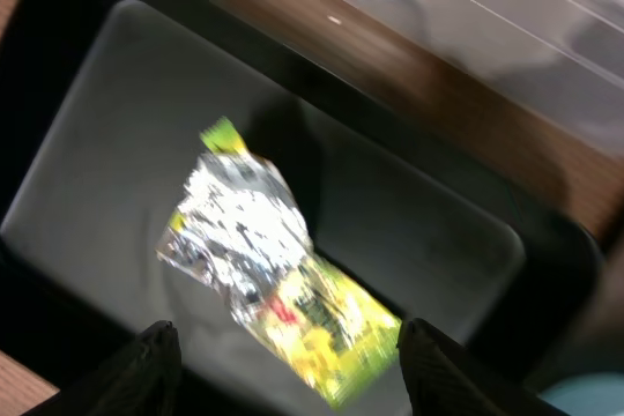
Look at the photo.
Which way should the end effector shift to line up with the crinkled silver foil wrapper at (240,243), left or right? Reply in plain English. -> Compared with the jaws, the crinkled silver foil wrapper at (240,243) is off to the left.
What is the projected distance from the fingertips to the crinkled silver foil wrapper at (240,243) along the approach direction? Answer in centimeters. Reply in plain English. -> To be level with the crinkled silver foil wrapper at (240,243), the gripper must still advance 9.2 cm.
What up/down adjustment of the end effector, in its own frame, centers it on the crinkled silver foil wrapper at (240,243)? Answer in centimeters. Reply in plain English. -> In the gripper frame, the vertical correction needed to align with the crinkled silver foil wrapper at (240,243) is 2.7 cm down.
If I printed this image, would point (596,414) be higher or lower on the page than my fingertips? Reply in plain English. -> Point (596,414) is lower in the image.
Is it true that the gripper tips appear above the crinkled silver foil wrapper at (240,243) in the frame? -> No.
